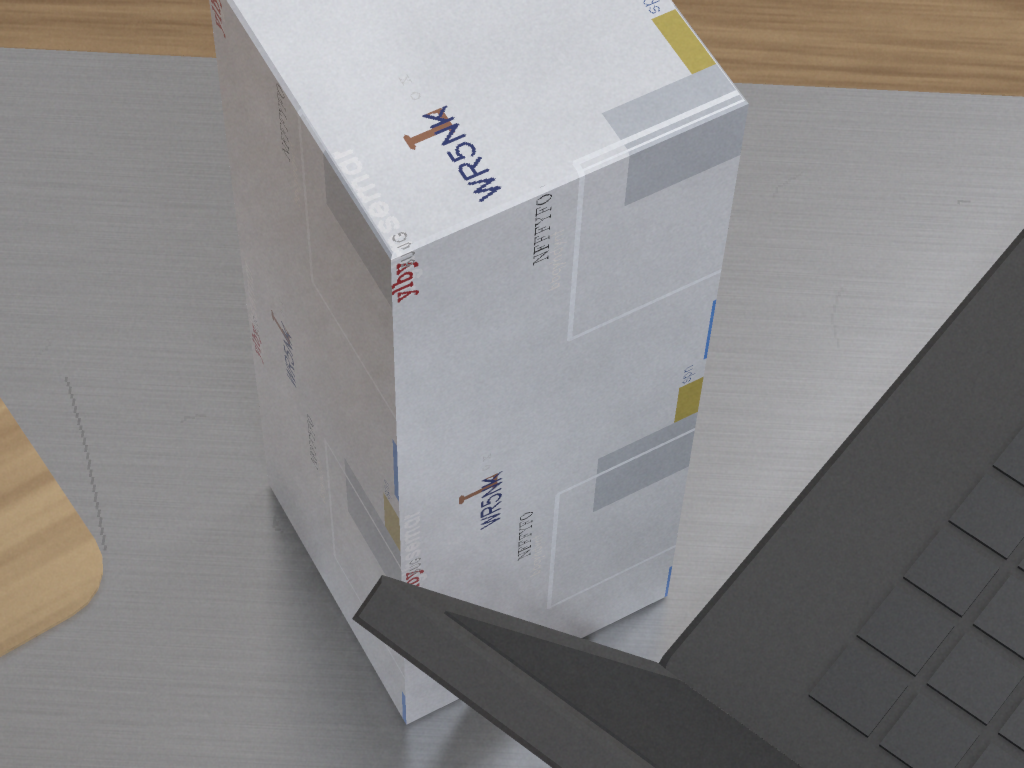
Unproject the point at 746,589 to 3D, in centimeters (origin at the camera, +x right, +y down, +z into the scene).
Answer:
(5.4, 4.7, 57.5)

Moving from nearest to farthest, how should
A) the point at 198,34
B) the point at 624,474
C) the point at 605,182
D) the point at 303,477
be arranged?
the point at 605,182
the point at 624,474
the point at 303,477
the point at 198,34

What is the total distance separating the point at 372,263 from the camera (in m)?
0.42

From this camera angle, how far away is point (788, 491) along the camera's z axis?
1.976 ft

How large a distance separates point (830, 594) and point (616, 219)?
167mm

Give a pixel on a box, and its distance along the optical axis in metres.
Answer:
[479, 291], 0.432 metres

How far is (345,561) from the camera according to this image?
21.75 inches

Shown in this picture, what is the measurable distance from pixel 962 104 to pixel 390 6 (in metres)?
0.27

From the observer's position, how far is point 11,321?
62.3 cm

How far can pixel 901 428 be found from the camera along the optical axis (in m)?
0.60

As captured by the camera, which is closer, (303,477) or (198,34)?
(303,477)

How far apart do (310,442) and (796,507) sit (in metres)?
0.12

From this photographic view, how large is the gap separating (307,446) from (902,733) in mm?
146

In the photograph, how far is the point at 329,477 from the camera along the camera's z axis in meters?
0.53

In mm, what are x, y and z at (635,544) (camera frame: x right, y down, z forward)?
(27, 35, 553)

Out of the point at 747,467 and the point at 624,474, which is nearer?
the point at 624,474

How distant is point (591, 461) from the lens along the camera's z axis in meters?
0.51

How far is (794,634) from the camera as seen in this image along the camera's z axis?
569mm
